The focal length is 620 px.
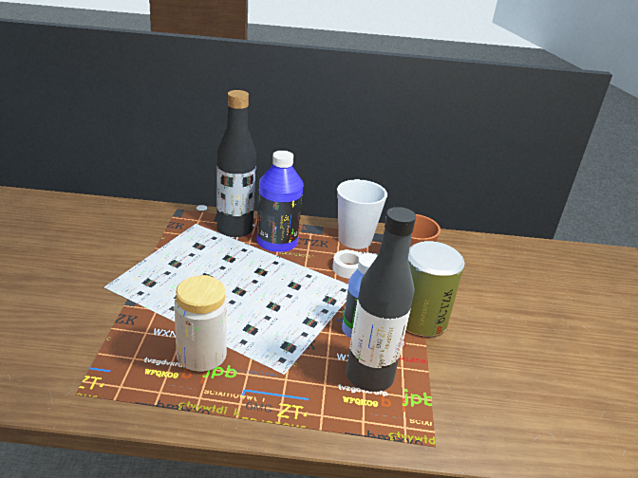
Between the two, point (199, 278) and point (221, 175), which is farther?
point (221, 175)

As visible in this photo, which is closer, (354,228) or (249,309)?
(249,309)

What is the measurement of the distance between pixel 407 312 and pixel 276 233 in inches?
12.61

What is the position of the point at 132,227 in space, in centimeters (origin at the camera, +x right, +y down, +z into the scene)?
(-30.4, -1.9, 99.3)

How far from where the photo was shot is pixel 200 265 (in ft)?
3.028

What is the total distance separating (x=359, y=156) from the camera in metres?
1.374

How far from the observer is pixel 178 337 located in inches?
28.31

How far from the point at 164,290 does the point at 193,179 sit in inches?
23.52

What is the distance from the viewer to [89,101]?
1320mm

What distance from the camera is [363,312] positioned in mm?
694

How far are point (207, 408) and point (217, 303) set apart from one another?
120 mm

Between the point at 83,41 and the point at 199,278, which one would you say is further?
the point at 83,41

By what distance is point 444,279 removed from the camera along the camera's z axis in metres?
0.782

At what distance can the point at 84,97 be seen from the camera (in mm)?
1316

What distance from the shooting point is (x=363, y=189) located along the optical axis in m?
1.010

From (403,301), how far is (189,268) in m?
0.372

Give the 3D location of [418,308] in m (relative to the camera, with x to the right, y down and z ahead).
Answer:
(0.129, 0.091, 0.812)
